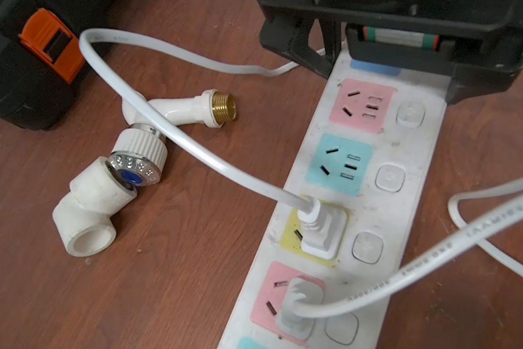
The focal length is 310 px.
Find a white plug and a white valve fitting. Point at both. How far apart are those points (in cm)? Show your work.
White plug: pixel (323, 212), depth: about 14.7 cm
White valve fitting: pixel (96, 197), depth: about 22.0 cm
Gap across the image: about 15.5 cm
Depth gap = 22.0 - 14.7 = 7.3 cm
Straight-line distance = sqrt(gap across the image^2 + depth gap^2) = sqrt(15.5^2 + 7.3^2) = 17.1 cm
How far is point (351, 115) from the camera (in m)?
0.193
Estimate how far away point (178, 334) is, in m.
0.205
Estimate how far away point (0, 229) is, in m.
0.272
